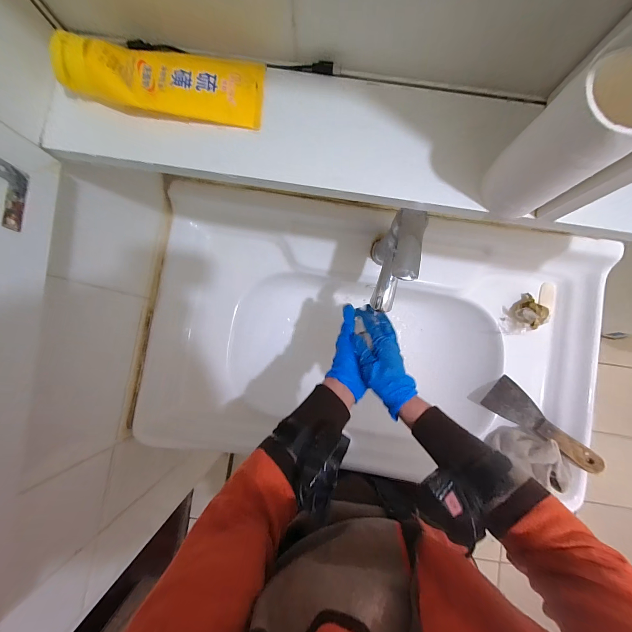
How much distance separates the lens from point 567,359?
1.770ft

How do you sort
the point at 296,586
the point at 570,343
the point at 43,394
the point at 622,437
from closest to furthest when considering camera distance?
the point at 296,586 → the point at 43,394 → the point at 570,343 → the point at 622,437

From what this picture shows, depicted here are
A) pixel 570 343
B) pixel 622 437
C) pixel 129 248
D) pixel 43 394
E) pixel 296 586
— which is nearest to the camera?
pixel 296 586

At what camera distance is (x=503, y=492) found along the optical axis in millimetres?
310

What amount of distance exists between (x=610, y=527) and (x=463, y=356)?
1.785 meters

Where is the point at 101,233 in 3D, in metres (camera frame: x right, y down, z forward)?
(-0.297, -0.114, 0.397)

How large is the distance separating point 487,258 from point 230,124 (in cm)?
51.1

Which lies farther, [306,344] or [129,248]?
[306,344]

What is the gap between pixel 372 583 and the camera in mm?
235

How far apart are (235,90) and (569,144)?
9.82 inches

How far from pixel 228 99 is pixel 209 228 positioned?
1.151 ft

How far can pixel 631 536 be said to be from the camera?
4.629ft

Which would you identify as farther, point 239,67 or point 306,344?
point 306,344

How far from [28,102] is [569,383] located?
0.832 m

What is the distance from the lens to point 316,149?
0.261 metres

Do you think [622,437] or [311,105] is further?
[622,437]

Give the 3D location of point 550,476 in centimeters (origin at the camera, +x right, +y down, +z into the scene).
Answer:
(39.9, 27.2, 48.6)

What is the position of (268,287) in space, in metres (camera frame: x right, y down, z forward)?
(-0.102, -0.061, 0.619)

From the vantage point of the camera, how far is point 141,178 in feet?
1.484

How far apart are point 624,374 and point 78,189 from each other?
2.197m

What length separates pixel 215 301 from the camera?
0.582m

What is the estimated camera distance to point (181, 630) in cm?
18.9

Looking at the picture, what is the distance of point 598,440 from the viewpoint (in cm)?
154.6
